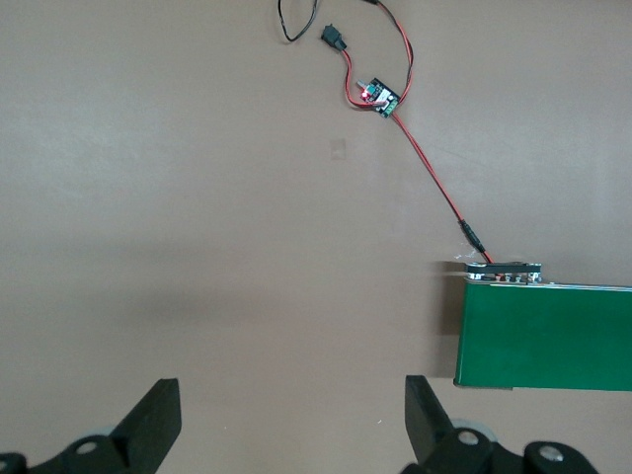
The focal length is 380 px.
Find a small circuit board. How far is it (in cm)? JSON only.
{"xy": [376, 91], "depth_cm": 54.6}
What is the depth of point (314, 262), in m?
0.585
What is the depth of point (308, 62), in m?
0.548
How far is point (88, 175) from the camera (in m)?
0.558
